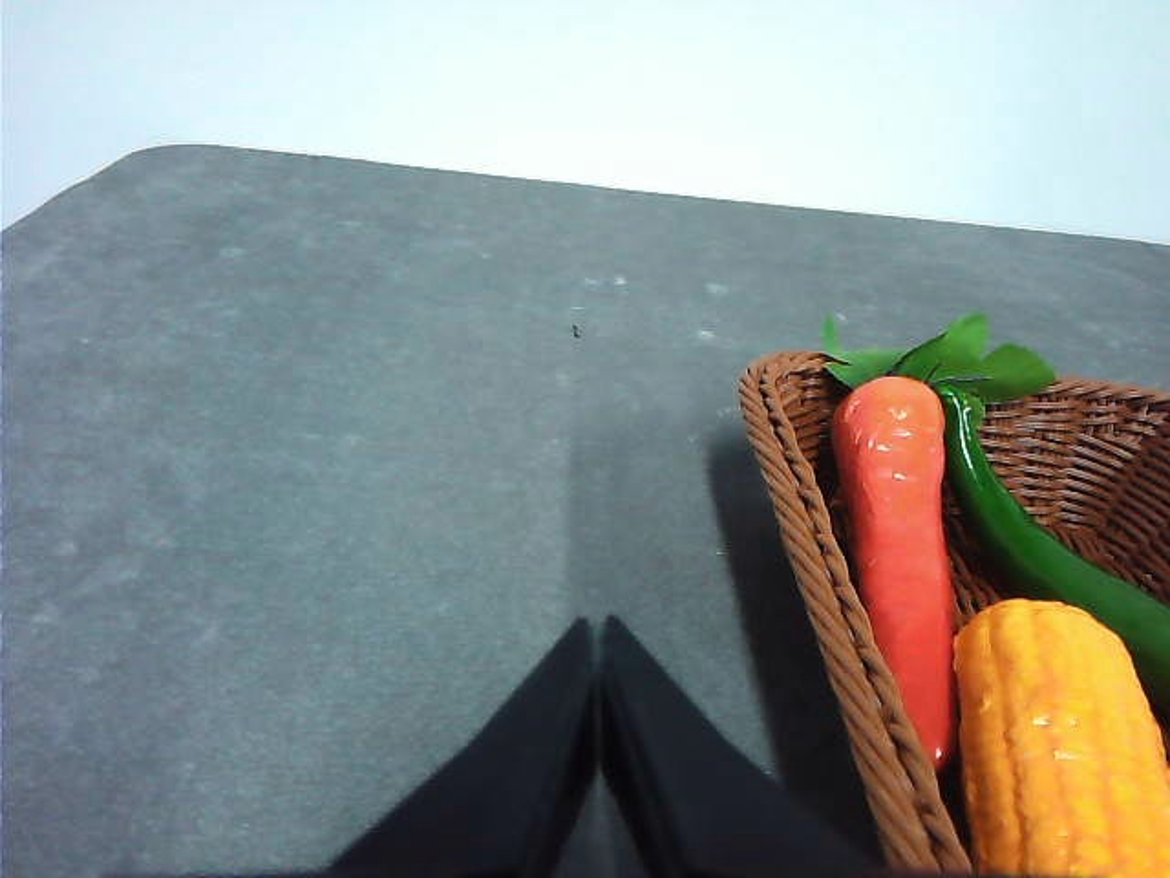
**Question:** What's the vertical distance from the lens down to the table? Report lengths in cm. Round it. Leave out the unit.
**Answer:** 21

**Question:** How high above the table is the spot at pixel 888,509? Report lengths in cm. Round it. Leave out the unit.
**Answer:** 5

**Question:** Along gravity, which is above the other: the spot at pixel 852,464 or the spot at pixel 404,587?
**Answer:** spot at pixel 852,464

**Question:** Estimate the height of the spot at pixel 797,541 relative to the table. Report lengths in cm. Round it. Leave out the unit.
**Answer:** 6

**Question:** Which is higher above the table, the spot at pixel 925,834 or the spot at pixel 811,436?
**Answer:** spot at pixel 925,834

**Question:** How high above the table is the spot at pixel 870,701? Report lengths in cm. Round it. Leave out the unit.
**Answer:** 6

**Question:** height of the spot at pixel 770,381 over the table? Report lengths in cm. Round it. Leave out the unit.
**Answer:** 7

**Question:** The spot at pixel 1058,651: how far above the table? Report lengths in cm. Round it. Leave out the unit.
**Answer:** 6

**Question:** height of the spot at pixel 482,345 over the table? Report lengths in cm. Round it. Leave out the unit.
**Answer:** 0

